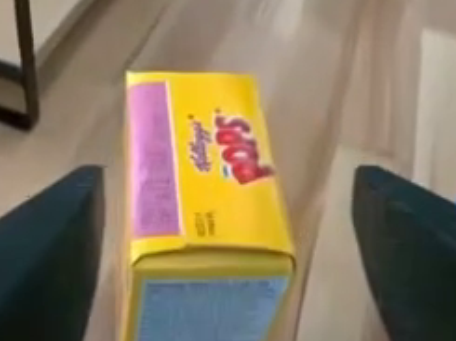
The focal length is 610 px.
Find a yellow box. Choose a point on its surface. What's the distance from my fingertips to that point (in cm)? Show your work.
Where the fingertips would meet: at (238, 196), depth ~ 11.0 cm
Yellow box: at (209, 246), depth ~ 14.4 cm
Forward = object depth - fingertip depth = 14.4 - 11.0 = 3.4 cm
Right of the fingertips ~ -0.4 cm
Down from the fingertips ~ 1.8 cm
Total distance = sqrt(forward**2 + right**2 + down**2) = sqrt(3.4**2 + (-0.4)**2 + 1.8**2) = 3.9 cm
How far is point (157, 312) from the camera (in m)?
0.156
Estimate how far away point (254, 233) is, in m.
0.147
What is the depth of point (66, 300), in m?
0.081
